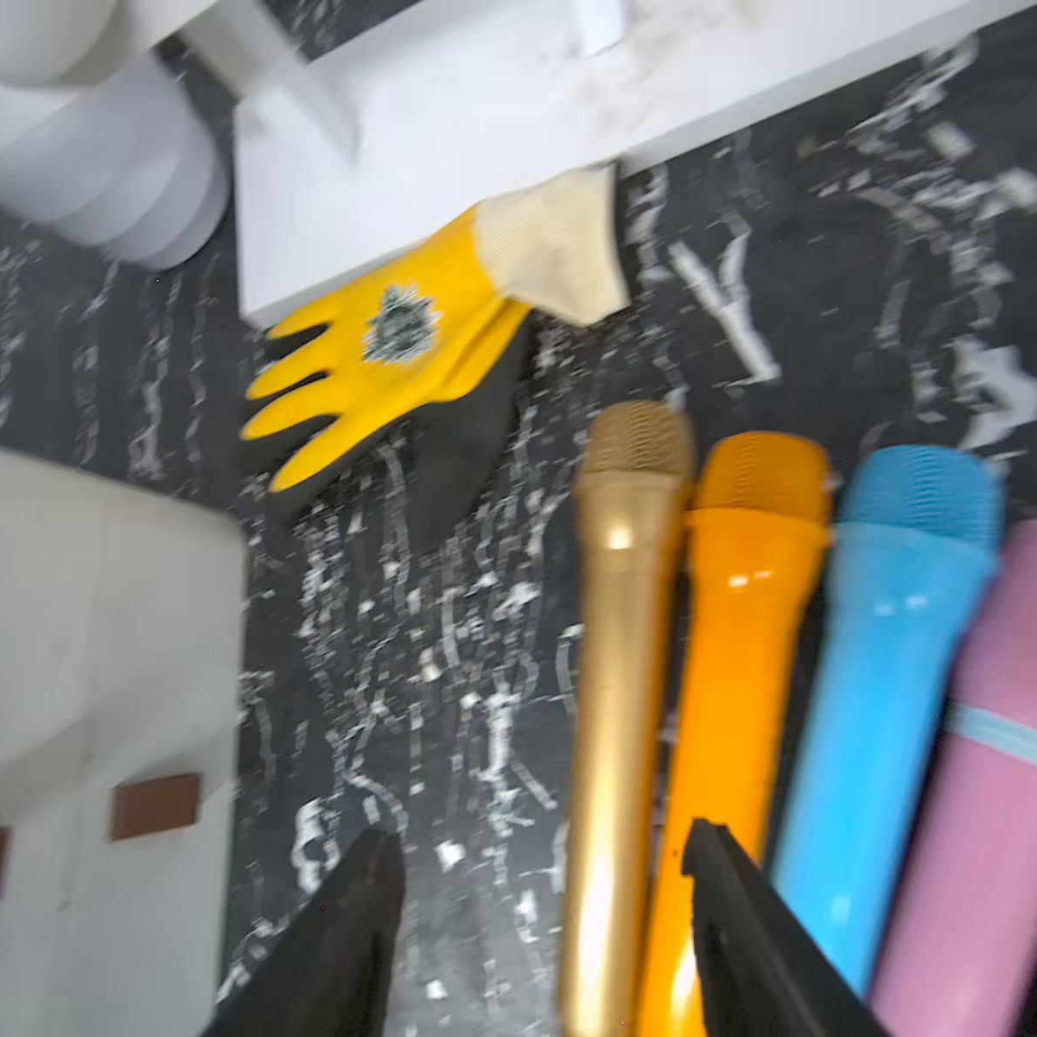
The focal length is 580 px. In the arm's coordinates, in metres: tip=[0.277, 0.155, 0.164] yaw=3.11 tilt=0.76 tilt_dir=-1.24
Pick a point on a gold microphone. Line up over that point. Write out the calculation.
Gold microphone: pixel (625, 630)
Going straight down, the gripper lands at: (659, 759)
Offset right in the image ≈ -0.009 m
Offset up in the image ≈ 0.044 m
Image right, in the arm's axes = (cos(yaw), sin(yaw)) = (cos(3.11), sin(3.11)) = (-1.000, 0.032)
Image up, in the arm's axes = (-sin(yaw), cos(yaw)) = (-0.032, -1.000)
Move = offset right · image right + offset up · image up = -0.009 · (-1.000, 0.032) + 0.044 · (-0.032, -1.000) = (0.008, -0.044) m
Target = tip + move = (0.277, 0.155) + (0.008, -0.044) = (0.285, 0.111) m
Length of the move = √(0.008² + (-0.044)²) = 0.045 m
Already lined up (within 0.02 m)? 0.045 ≥ 0.02, so no
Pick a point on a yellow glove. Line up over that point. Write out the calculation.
Yellow glove: pixel (394, 360)
Going straight down, the gripper lands at: (659, 759)
Offset right in the image ≈ -0.122 m
Offset up in the image ≈ 0.168 m
Image right, in the arm's axes = (cos(yaw), sin(yaw)) = (cos(3.11), sin(3.11)) = (-1.000, 0.032)
Image up, in the arm's axes = (-sin(yaw), cos(yaw)) = (-0.032, -1.000)
Move = offset right · image right + offset up · image up = -0.122 · (-1.000, 0.032) + 0.168 · (-0.032, -1.000) = (0.117, -0.172) m
Target = tip + move = (0.277, 0.155) + (0.117, -0.172) = (0.394, -0.017) m
Length of the move = √(0.117² + (-0.172)²) = 0.208 m
Already lined up (within 0.02 m)? 0.208 ≥ 0.02, so no
